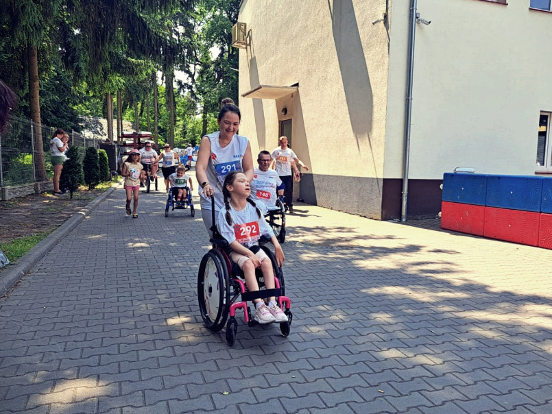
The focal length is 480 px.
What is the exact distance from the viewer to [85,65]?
51.8ft

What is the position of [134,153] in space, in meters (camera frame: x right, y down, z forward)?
(-3.38, -1.29, 11.85)

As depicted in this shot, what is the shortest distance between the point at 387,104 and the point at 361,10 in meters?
3.05

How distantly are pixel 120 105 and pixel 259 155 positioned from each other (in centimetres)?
4225

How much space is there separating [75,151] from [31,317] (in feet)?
36.4

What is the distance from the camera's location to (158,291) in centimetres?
571

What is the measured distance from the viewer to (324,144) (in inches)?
589

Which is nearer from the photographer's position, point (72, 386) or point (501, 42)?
point (72, 386)

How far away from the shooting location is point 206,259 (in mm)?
4463

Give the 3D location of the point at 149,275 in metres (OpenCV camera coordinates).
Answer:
(-1.66, 0.91, 6.46)

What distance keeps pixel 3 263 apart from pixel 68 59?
15528mm

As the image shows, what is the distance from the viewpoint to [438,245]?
28.7 feet

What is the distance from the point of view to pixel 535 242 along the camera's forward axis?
850 centimetres

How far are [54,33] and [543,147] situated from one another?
15274 millimetres

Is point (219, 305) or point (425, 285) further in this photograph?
point (425, 285)

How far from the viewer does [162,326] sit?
14.8ft

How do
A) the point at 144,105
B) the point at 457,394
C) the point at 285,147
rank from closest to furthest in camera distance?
the point at 457,394 < the point at 285,147 < the point at 144,105

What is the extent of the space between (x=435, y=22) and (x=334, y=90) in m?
3.62

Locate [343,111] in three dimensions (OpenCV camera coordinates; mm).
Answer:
(1922, -2695, 13610)

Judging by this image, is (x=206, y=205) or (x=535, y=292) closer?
(x=206, y=205)

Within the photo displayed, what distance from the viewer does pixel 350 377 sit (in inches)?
135

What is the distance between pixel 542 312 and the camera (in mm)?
4909

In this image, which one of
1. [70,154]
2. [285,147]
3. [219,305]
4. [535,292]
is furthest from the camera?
[70,154]
